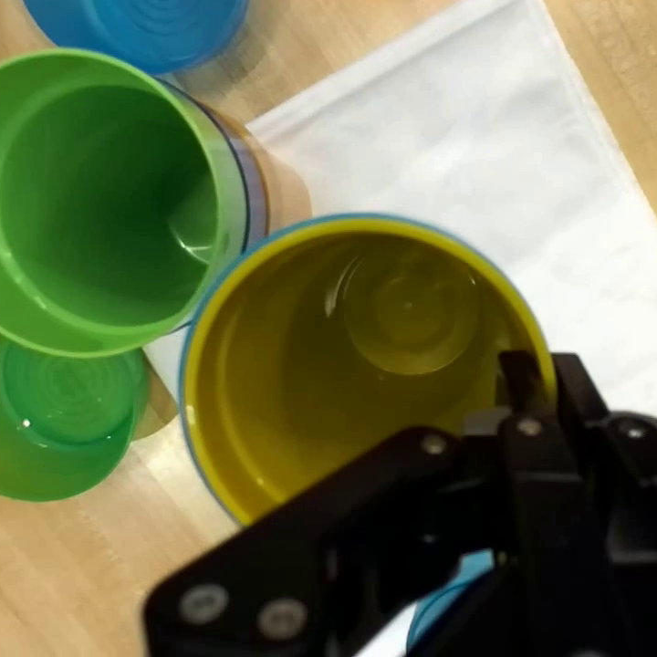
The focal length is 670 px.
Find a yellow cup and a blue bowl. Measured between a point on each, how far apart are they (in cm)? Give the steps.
Yellow cup: at (361, 316), depth ~ 25.4 cm
Blue bowl: at (166, 35), depth ~ 38.6 cm
Gap in the image plane ~ 20.7 cm
Depth gap = 38.6 - 25.4 = 13.2 cm
Distance = sqrt(gap in the image plane**2 + depth gap**2) = sqrt(20.7**2 + 13.2**2) = 24.6 cm
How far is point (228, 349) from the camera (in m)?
0.18
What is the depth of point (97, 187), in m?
0.27
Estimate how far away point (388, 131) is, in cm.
38.7
